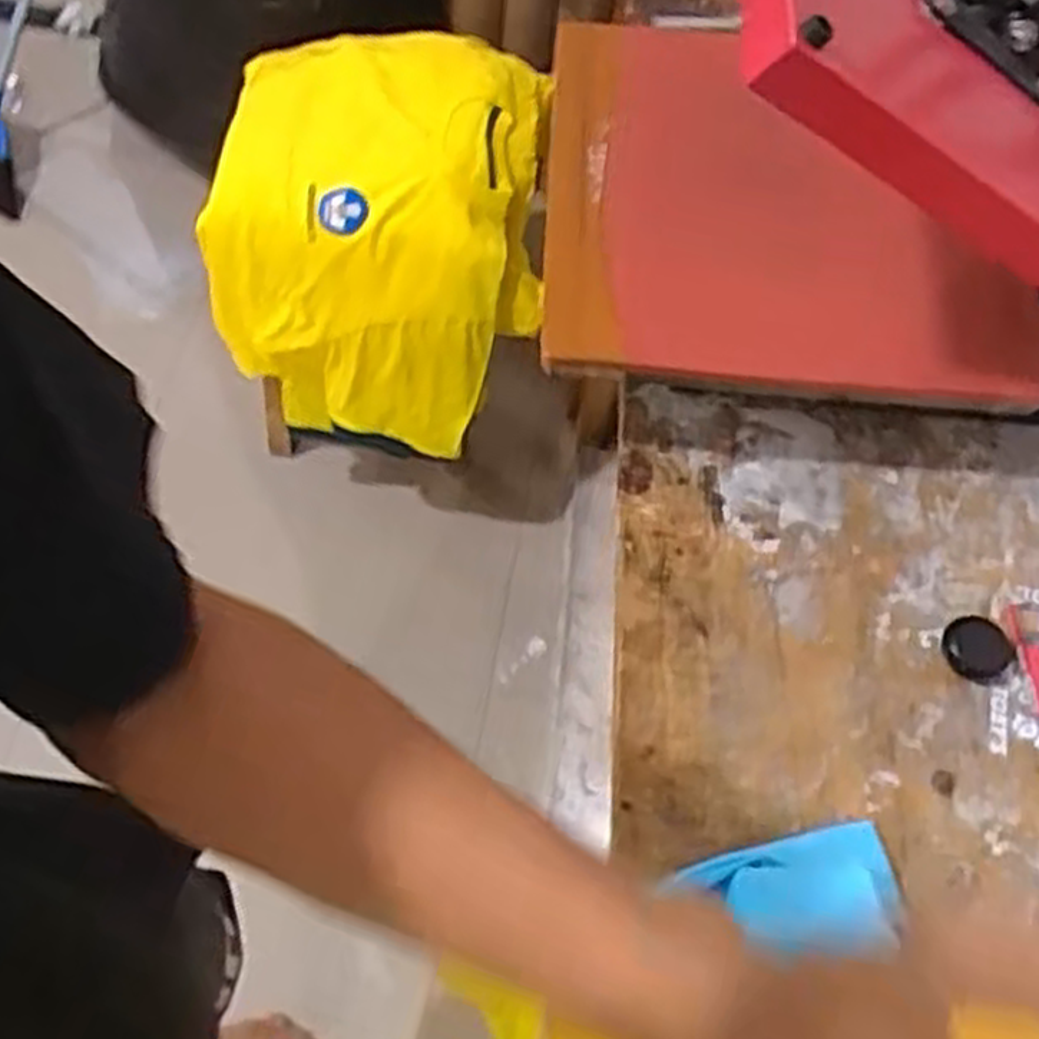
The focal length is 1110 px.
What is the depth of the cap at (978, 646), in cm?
83.6
